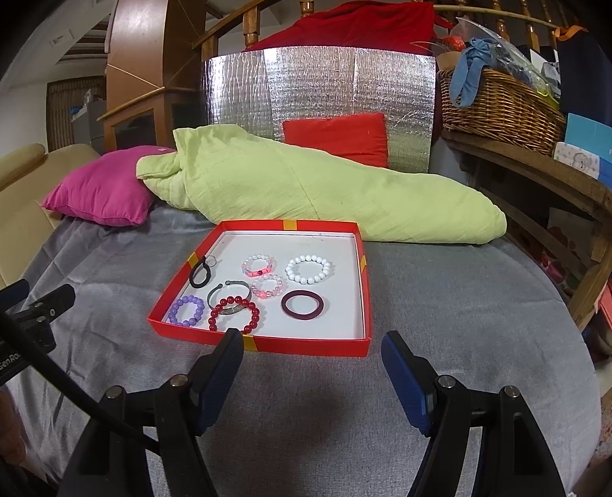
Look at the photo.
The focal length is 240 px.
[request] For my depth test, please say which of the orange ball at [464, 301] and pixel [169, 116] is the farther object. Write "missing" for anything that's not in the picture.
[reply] missing
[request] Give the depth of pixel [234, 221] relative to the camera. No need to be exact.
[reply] ~463 mm
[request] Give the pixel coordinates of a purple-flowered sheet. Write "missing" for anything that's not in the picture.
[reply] missing
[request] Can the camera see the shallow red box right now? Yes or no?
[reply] yes
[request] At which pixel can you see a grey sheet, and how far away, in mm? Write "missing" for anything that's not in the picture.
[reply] [445, 345], 234 mm
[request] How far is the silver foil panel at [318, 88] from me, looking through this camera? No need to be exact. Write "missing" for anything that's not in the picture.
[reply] ~839 mm
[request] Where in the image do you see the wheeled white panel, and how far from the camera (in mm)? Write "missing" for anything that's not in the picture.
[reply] missing
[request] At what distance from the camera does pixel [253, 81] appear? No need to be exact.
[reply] ~843 mm
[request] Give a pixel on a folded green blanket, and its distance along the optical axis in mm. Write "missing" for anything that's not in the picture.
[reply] [306, 191], 452 mm
